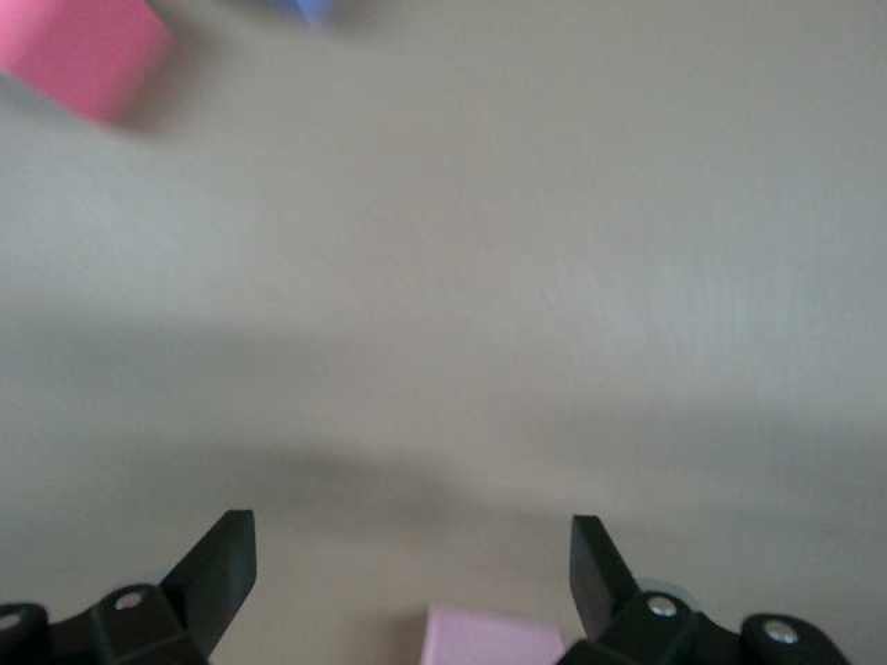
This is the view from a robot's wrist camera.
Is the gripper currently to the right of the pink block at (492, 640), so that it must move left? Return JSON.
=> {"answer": false}
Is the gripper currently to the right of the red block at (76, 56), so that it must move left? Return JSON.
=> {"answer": true}
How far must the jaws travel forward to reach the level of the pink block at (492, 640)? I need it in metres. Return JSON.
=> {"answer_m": 0.080}
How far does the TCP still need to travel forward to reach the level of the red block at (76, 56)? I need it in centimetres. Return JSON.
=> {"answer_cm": 7.5}
